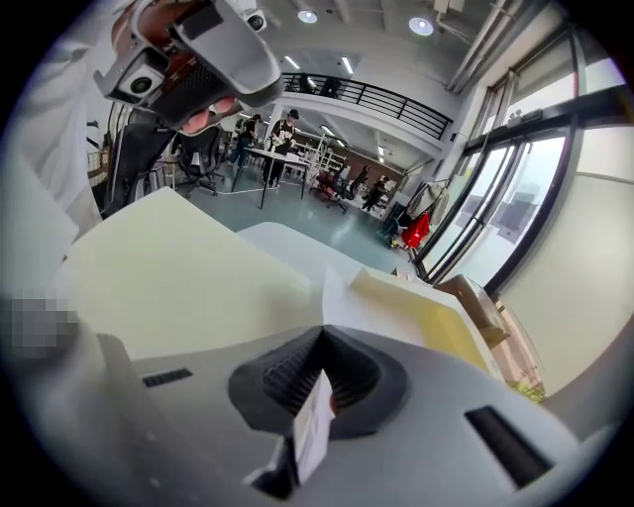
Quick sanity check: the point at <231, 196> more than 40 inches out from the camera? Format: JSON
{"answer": true}
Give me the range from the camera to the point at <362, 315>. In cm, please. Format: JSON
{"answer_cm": 18.7}
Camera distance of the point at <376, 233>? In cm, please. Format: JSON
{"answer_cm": 314.7}
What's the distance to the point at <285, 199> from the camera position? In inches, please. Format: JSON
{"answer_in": 105.3}
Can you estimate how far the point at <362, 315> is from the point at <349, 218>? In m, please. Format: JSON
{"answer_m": 3.169}
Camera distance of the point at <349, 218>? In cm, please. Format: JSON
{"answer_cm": 320.1}
